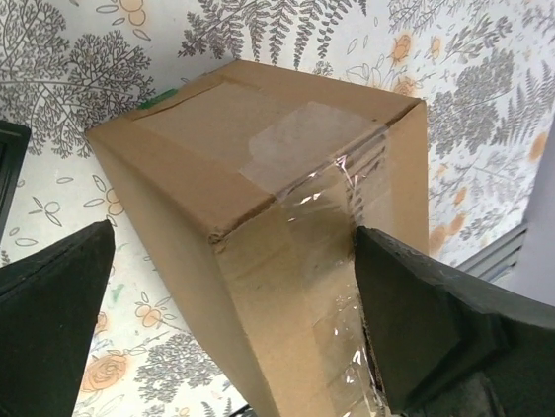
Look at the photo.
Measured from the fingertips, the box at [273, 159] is 0.03 meters away.
